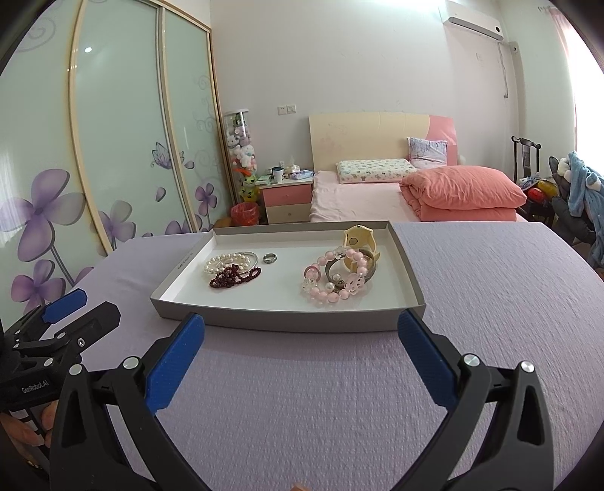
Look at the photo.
Looking through the camera, the point at (485, 189) is about 2.9 ft away.
The z-distance from the camera to the point at (312, 175) is 6.7 ft.
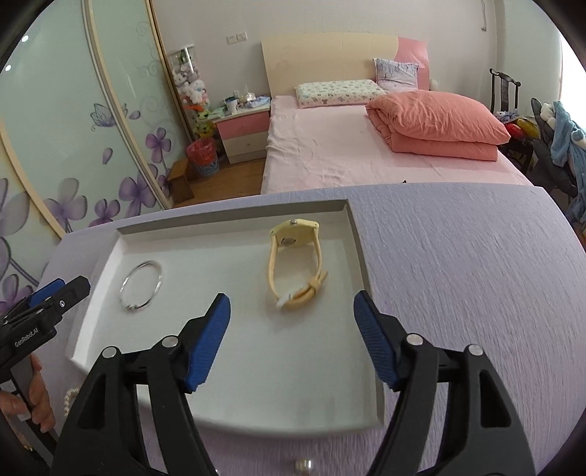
Looking through the camera, the point at (367, 148) is about 3.1 ft away.
The z-distance from the camera to the point at (318, 395) is 0.5 ft.
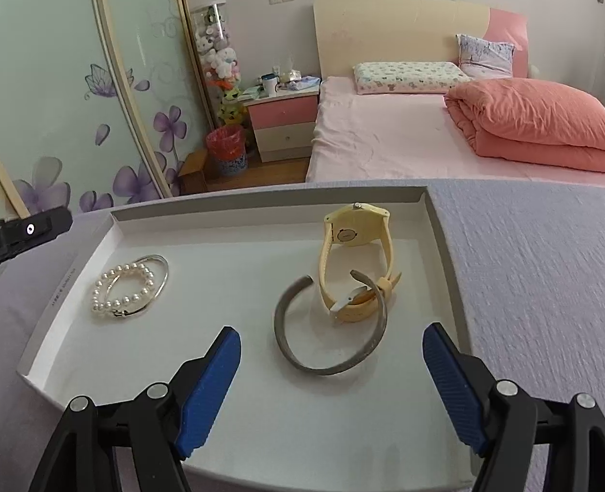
Looking through the camera, the point at (96, 238) is about 0.9 ft away.
The z-distance from the camera to the point at (536, 56) is 4.5 ft.
